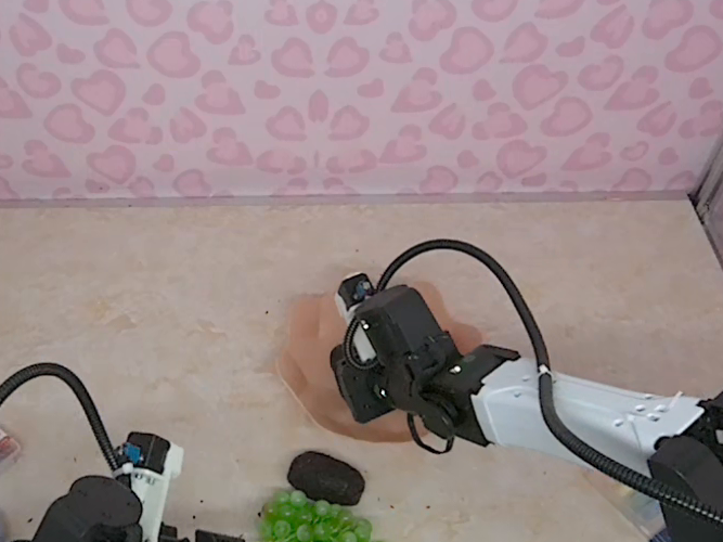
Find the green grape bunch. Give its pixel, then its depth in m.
(318, 533), 0.856 m
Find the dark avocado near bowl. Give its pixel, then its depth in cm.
(315, 474), 90.6 cm
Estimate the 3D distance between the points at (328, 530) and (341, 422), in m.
0.142
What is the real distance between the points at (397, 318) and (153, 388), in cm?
40.2
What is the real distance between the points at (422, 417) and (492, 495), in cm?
28.1
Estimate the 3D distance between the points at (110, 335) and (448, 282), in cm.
47.2
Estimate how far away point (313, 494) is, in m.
0.903
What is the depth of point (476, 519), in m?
0.919
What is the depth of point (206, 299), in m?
1.120
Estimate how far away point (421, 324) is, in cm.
74.1
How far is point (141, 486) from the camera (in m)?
0.694
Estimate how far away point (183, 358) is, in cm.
106.0
